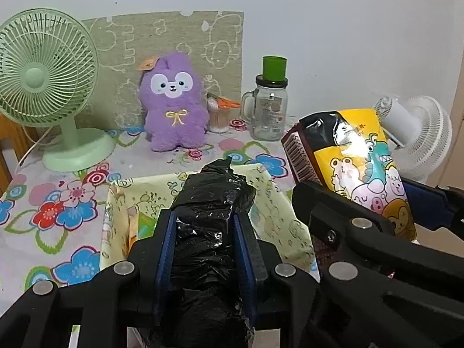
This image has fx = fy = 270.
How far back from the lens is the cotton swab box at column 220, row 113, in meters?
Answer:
about 0.615 meters
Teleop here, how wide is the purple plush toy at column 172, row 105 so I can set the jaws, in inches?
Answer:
about 5.3 inches
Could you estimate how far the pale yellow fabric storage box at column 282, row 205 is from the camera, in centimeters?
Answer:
about 28.1 centimeters
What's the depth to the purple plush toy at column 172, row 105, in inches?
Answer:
about 21.7 inches
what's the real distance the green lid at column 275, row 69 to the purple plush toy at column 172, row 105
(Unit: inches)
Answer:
about 8.9 inches
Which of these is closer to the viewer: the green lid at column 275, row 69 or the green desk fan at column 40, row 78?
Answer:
the green desk fan
